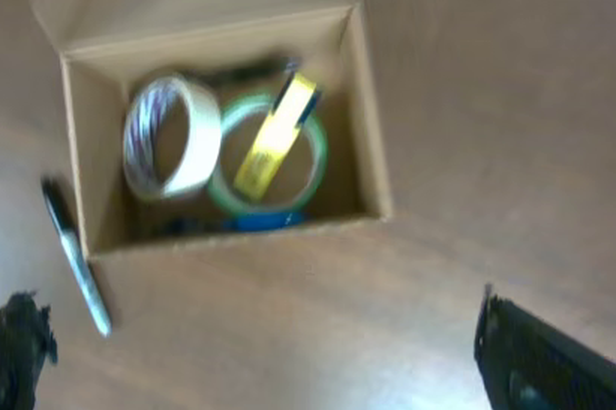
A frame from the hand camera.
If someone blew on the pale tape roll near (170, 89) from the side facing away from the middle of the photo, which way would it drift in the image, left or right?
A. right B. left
A. right

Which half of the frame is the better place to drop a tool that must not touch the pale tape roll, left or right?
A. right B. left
A. right

